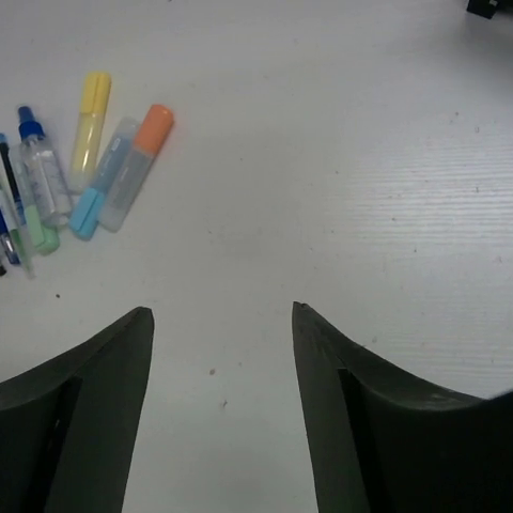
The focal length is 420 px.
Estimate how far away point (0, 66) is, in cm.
46.3
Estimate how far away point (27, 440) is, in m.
0.062
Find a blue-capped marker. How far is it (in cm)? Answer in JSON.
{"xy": [102, 181], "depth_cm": 38.5}
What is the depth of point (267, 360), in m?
0.331
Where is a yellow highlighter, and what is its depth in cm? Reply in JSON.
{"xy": [89, 128], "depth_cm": 39.8}
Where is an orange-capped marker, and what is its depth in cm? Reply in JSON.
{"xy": [138, 160], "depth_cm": 38.8}
